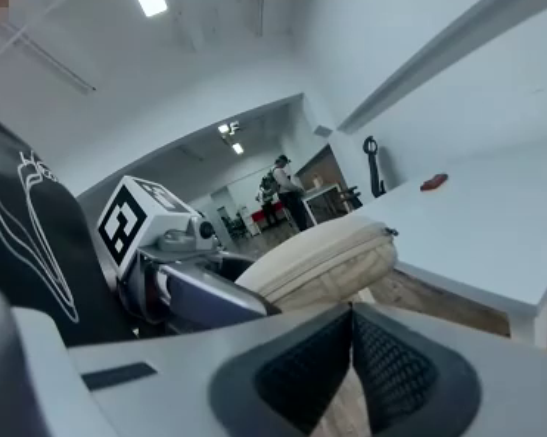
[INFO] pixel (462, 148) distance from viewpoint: 1.04 meters
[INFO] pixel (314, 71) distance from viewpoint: 2.41 meters
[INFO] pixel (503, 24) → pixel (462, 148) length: 0.81 meters
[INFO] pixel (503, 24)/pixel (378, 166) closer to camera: pixel (503, 24)
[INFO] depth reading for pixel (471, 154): 0.98 meters
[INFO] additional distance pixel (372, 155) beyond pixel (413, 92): 0.70 meters
